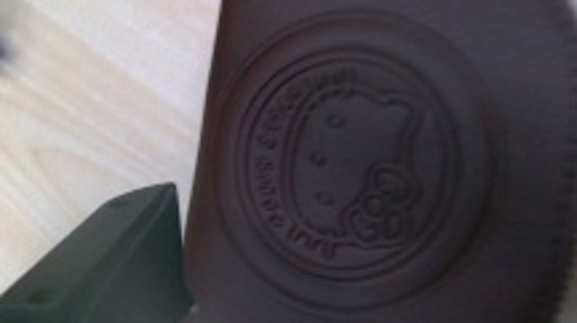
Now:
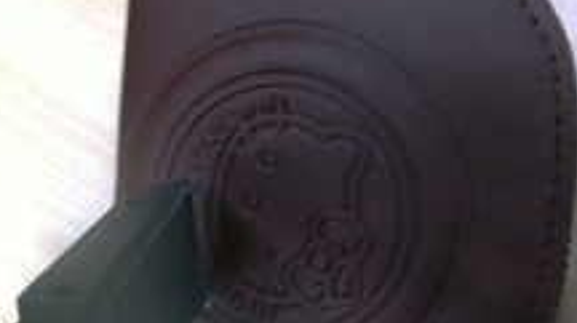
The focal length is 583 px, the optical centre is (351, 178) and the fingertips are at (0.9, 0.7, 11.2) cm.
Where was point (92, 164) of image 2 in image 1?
[168, 143]
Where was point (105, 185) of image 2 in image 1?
[177, 160]
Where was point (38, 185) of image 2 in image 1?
[119, 162]
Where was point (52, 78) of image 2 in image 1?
[140, 69]
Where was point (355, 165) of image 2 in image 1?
[408, 126]
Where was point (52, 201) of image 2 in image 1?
[129, 176]
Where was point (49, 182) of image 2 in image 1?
[129, 160]
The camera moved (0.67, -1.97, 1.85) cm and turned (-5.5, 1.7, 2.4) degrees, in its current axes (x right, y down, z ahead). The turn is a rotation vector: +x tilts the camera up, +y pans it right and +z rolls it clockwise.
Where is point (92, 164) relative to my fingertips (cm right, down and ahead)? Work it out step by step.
In image 1: (168, 143)
Lens distortion: small
Without the rotation = (168, 143) rotated by (5.5, -1.7, -2.4) degrees = (144, 94)
Disparity in y = 94 - 164 = -70 px
Pixels from centre = 94 - 178 = -84 px
Depth = (focal length * move down - pixels from centre * move ahead) / disparity = (583 * (-1.97) - (-84) * 1.85) / (-70) = (-1148.51 - (-155.4)) / (-70) = -993.11 / (-70) = 14.2 cm
Right of the camera = (x - centre x) * depth / focal length = (92 - 351) * 14.2 / 583 = -6.3 cm
Down from the camera = (y - centre y) * depth / focal length = (164 - 178) * 14.2 / 583 = -0.3 cm
Offset = (right, down, depth) - fingertips = (-6.3, -0.3, 14.2) - (0.9, 0.7, 11.2) = (-7.2, -1.0, 3.0) cm
Would the fingertips close on that exact spot? no
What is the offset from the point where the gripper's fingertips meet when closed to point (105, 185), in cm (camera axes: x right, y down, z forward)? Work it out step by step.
In image 1: (177, 160)
Lens distortion: small
Without the rotation = (177, 160) rotated by (5.5, -1.7, -2.4) degrees = (155, 111)
Disparity in y = 111 - 185 = -74 px
Pixels from centre = 111 - 178 = -67 px
Depth = (focal length * move down - pixels from centre * move ahead) / disparity = (583 * (-1.97) - (-67) * 1.85) / (-74) = (-1148.51 - (-123.95)) / (-74) = -1024.56 / (-74) = 13.8 cm
Right of the camera = (x - centre x) * depth / focal length = (105 - 351) * 13.8 / 583 = -5.8 cm
Down from the camera = (y - centre y) * depth / focal length = (185 - 178) * 13.8 / 583 = 0.2 cm
Offset = (right, down, depth) - fingertips = (-5.8, 0.2, 13.8) - (0.9, 0.7, 11.2) = (-6.7, -0.5, 2.6) cm
Would the fingertips close on that exact spot? no
